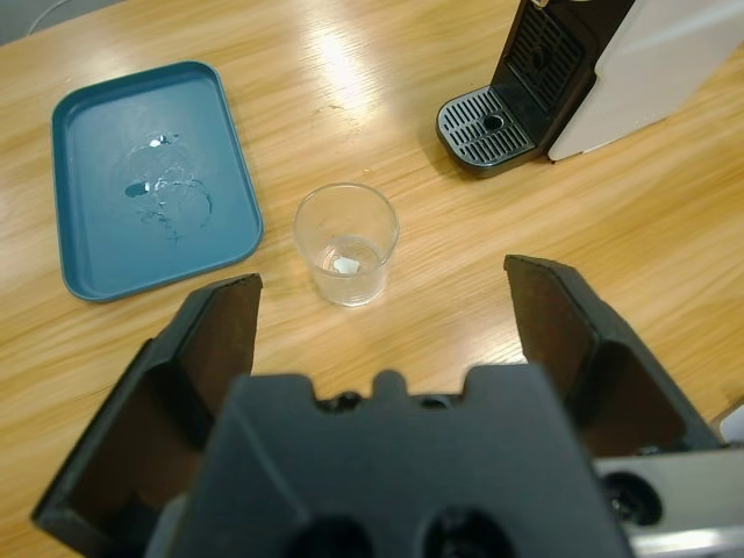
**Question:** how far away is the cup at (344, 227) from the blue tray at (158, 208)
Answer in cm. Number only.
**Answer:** 17.3

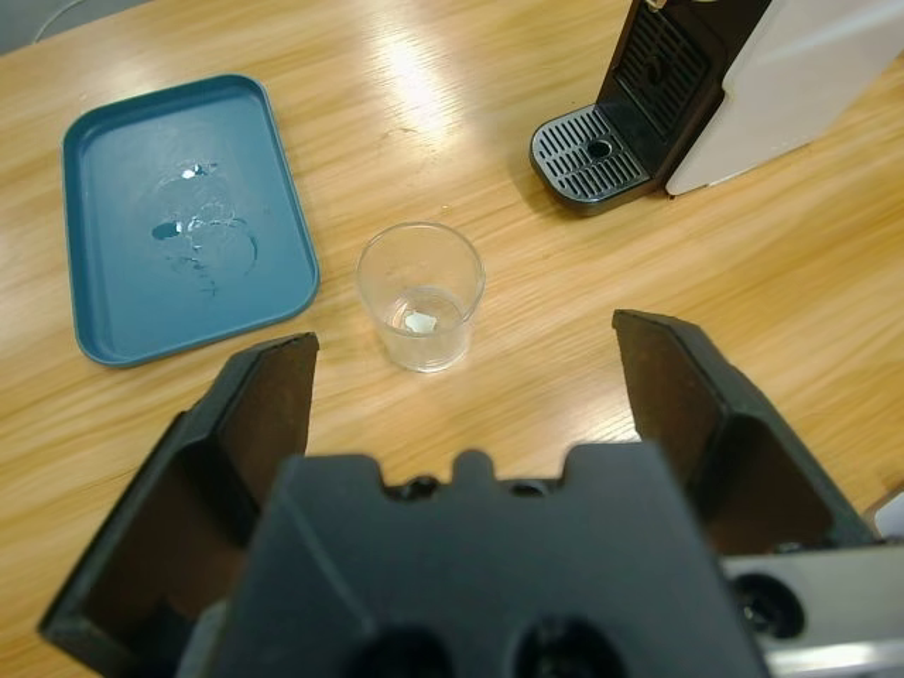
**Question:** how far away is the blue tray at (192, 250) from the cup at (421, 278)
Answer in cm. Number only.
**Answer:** 17.6

